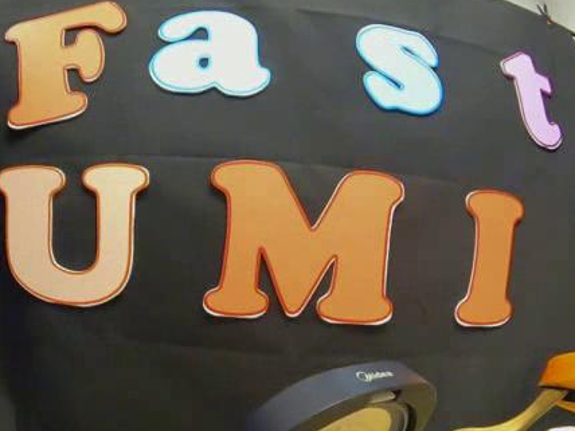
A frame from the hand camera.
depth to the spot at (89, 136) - 31.0 inches
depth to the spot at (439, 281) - 34.4 inches
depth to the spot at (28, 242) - 30.1 inches
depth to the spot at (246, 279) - 31.6 inches
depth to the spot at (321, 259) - 32.6 inches
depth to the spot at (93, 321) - 30.6 inches
